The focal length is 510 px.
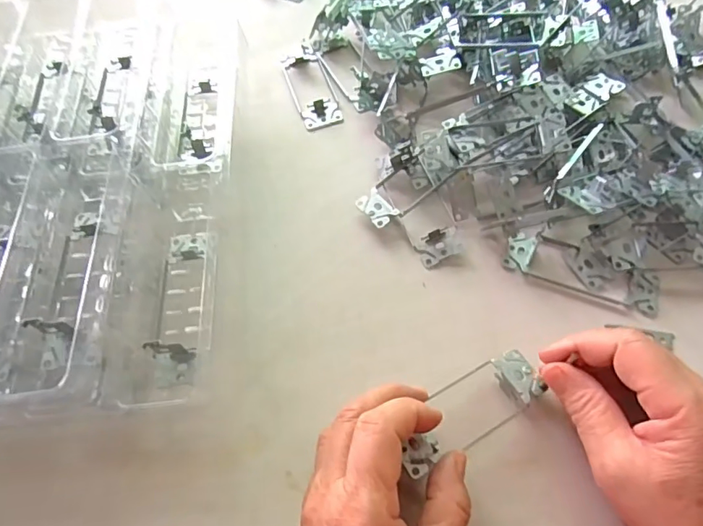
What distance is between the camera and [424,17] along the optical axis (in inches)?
18.81

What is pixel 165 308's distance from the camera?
1.094 feet

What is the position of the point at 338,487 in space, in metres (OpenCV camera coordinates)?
(-0.007, 0.110, 0.248)

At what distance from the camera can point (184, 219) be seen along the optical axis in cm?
36.7

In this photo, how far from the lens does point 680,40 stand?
44.6 centimetres

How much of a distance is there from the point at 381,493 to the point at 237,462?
11.5 cm

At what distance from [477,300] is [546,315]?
4.7 centimetres

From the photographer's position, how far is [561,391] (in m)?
0.289

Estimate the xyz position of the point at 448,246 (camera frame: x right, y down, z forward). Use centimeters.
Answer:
(7.1, -1.2, 37.3)

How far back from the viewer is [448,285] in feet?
1.194

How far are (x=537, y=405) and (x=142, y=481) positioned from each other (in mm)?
251

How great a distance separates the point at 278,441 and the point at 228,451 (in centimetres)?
3.1

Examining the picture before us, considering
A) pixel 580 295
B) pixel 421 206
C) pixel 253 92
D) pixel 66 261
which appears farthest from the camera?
pixel 253 92

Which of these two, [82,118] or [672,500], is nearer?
[672,500]

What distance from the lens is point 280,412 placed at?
1.083 feet

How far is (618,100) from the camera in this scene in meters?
0.427

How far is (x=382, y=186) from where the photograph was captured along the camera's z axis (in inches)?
15.84

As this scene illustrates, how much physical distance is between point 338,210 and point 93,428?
0.745 ft

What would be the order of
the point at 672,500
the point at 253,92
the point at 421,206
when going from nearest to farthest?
1. the point at 672,500
2. the point at 421,206
3. the point at 253,92

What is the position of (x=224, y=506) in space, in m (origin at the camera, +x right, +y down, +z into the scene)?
(-0.076, 0.146, 0.302)

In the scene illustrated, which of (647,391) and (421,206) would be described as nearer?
(647,391)

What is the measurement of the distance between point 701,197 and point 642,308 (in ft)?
0.334
